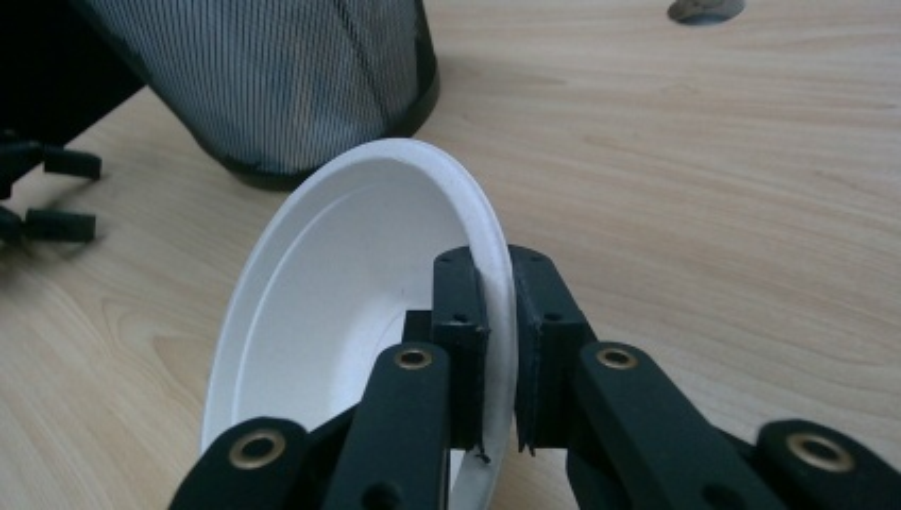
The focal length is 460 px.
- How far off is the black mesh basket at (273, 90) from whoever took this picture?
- 26.9 cm
